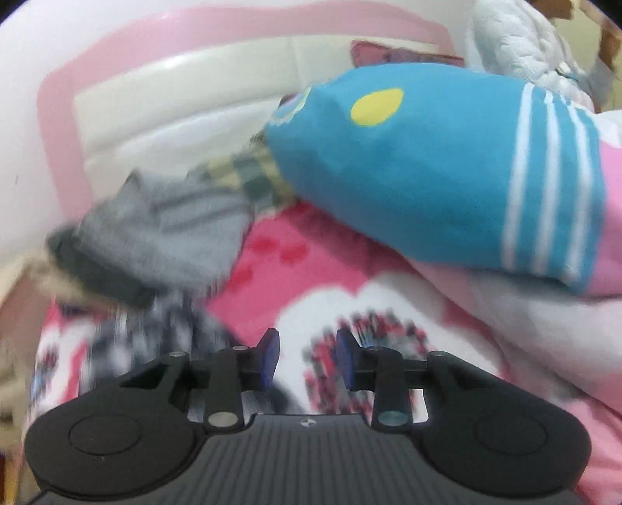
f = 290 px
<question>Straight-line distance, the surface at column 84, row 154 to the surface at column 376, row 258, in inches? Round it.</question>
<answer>31 inches</answer>
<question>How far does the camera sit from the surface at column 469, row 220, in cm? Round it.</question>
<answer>18 centimeters</answer>
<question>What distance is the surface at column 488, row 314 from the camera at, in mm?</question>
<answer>197 millimeters</answer>
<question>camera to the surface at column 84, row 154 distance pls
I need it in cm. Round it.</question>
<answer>57 centimeters</answer>
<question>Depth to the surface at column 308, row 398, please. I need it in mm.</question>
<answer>237 millimeters</answer>
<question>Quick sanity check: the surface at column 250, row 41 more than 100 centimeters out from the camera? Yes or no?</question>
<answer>no</answer>
